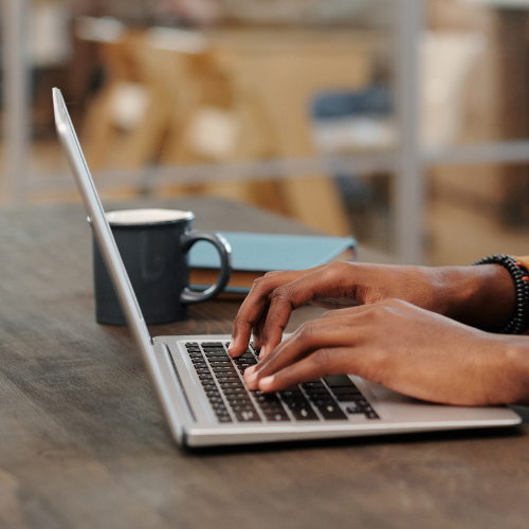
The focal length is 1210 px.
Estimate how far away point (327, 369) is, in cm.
74.1
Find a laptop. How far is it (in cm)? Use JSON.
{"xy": [221, 384], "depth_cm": 76.9}
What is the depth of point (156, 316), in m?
0.962
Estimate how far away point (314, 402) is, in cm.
74.5
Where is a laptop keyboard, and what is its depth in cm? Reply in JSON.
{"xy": [276, 403], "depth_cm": 74.0}
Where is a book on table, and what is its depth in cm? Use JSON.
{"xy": [266, 257], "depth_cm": 107.1}
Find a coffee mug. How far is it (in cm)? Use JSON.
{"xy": [156, 265], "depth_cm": 95.3}
